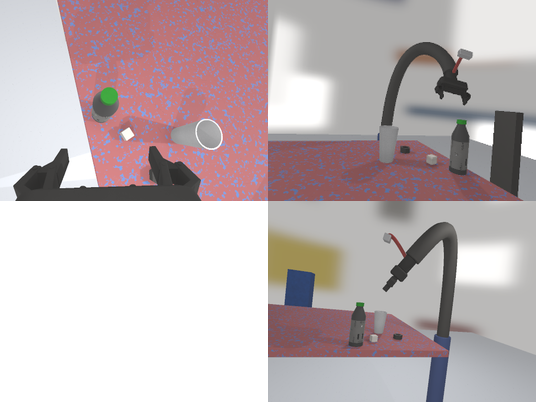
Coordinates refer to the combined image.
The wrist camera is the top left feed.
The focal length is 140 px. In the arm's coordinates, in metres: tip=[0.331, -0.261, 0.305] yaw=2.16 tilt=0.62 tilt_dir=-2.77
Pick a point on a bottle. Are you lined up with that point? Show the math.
Bottle: pixel (104, 108)
Where the gripper would land if lowered straight down: (97, 146)
Offset right in the picture ~ 0.004 m
Offset up in the picture ~ 0.073 m
Picture right, in the arm's axes = (cos(yaw), sin(yaw)) = (cos(2.16), sin(2.16)) = (-0.556, 0.831)
Picture up, in the arm's axes = (-sin(yaw), cos(yaw)) = (-0.831, -0.556)
Move = offset right * picture right + offset up * picture up = 0.004 * (-0.556, 0.831) + 0.073 * (-0.831, -0.556) = (-0.063, -0.037) m
Target = tip + move = (0.331, -0.261) + (-0.063, -0.037) = (0.268, -0.298) m
Length of the move = sqrt((-0.063)**2 + (-0.037)**2) = 0.073 m
Lined up (within 0.02 m)? 0.073 >= 0.02, so no
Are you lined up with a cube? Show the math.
Cube: pixel (126, 134)
Where the gripper would land if lowered straight down: (97, 146)
Offset right in the picture ~ 0.075 m
Offset up in the picture ~ 0.030 m
Picture right, in the arm's axes = (cos(yaw), sin(yaw)) = (cos(2.16), sin(2.16)) = (-0.556, 0.831)
Picture up, in the arm's axes = (-sin(yaw), cos(yaw)) = (-0.831, -0.556)
Move = offset right * picture right + offset up * picture up = 0.075 * (-0.556, 0.831) + 0.030 * (-0.831, -0.556) = (-0.067, 0.046) m
Target = tip + move = (0.331, -0.261) + (-0.067, 0.046) = (0.264, -0.215) m
Length of the move = sqrt((-0.067)**2 + 0.046**2) = 0.081 m
Lined up (within 0.02 m)? 0.081 >= 0.02, so no
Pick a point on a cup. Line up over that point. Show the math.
Cup: pixel (204, 132)
Where the gripper would land if lowered straight down: (97, 146)
Offset right in the picture ~ 0.266 m
Offset up in the picture ~ 0.029 m
Picture right, in the arm's axes = (cos(yaw), sin(yaw)) = (cos(2.16), sin(2.16)) = (-0.556, 0.831)
Picture up, in the arm's axes = (-sin(yaw), cos(yaw)) = (-0.831, -0.556)
Move = offset right * picture right + offset up * picture up = 0.266 * (-0.556, 0.831) + 0.029 * (-0.831, -0.556) = (-0.172, 0.205) m
Target = tip + move = (0.331, -0.261) + (-0.172, 0.205) = (0.159, -0.056) m
Length of the move = sqrt((-0.172)**2 + 0.205**2) = 0.268 m
Lined up before the move (within 0.02 m)? 0.268 >= 0.02, so no
